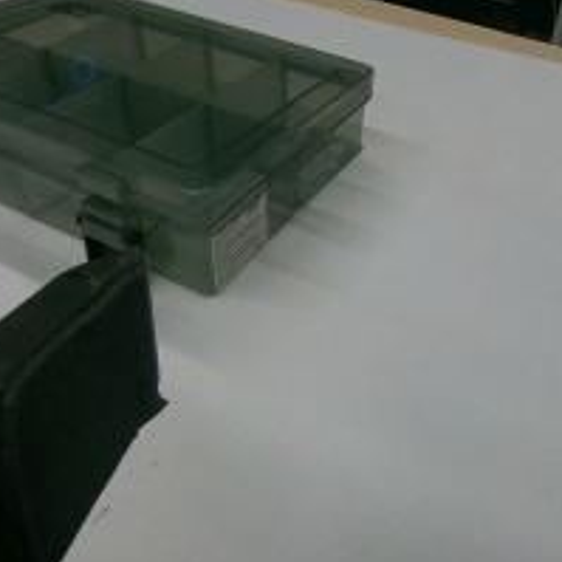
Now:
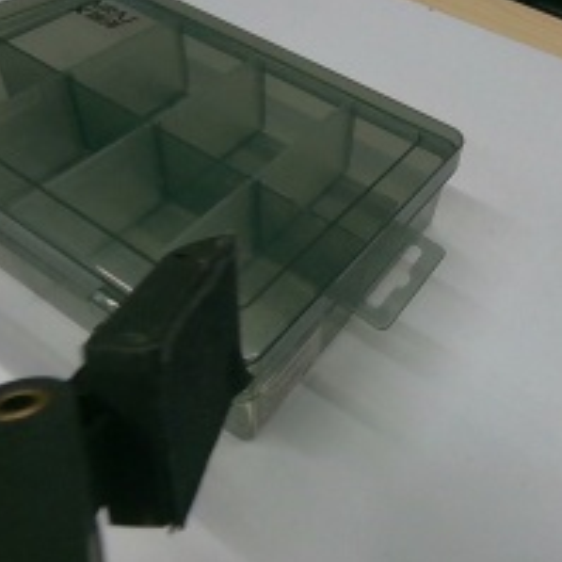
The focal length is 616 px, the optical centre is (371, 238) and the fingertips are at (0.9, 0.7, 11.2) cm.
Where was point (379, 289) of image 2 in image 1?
[308, 168]
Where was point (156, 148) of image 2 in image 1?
[122, 91]
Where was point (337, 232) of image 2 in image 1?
[265, 128]
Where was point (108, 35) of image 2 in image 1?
[77, 22]
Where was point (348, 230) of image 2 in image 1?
[274, 126]
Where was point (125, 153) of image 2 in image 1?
[98, 94]
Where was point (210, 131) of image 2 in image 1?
[166, 78]
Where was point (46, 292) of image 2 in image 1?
[38, 214]
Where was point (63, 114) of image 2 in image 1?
[42, 79]
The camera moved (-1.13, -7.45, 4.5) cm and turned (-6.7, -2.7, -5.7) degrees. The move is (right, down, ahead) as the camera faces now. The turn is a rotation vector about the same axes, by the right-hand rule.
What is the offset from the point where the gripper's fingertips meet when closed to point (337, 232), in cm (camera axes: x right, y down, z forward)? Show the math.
In image 1: (265, 128)
Lens distortion: small
Without the rotation = (265, 128) rotated by (6.7, 2.7, 5.7) degrees = (307, 44)
Shift in y = 44 - 232 = -188 px
Pixels from centre = 44 - 238 = -194 px
Depth = (focal length × move down - pixels from centre × move ahead) / shift = (616 × (-7.45) - (-194) × 4.5) / (-188) = (-4589.2 - (-873)) / (-188) = -3716.2 / (-188) = 19.8 cm
Right of the camera = (x - centre x) × depth / focal length = (337 - 371) × 19.8 / 616 = -1.1 cm
Down from the camera = (y - centre y) × depth / focal length = (232 - 238) × 19.8 / 616 = -0.2 cm
Offset = (right, down, depth) - fingertips = (-1.1, -0.2, 19.8) - (0.9, 0.7, 11.2) = (-2.0, -0.9, 8.6) cm
Between the fingers? no
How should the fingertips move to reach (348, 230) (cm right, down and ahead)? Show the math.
In image 1: (274, 126)
Lens distortion: small
Without the rotation = (274, 126) rotated by (6.7, 2.7, 5.7) degrees = (317, 43)
Shift in y = 43 - 230 = -187 px
Pixels from centre = 43 - 238 = -195 px
Depth = (focal length × move down - pixels from centre × move ahead) / shift = (616 × (-7.45) - (-195) × 4.5) / (-187) = (-4589.2 - (-877.5)) / (-187) = -3711.7 / (-187) = 19.8 cm
Right of the camera = (x - centre x) × depth / focal length = (348 - 371) × 19.8 / 616 = -0.7 cm
Down from the camera = (y - centre y) × depth / focal length = (230 - 238) × 19.8 / 616 = -0.3 cm
Offset = (right, down, depth) - fingertips = (-0.7, -0.3, 19.8) - (0.9, 0.7, 11.2) = (-1.6, -1.0, 8.6) cm
Between the fingers? no
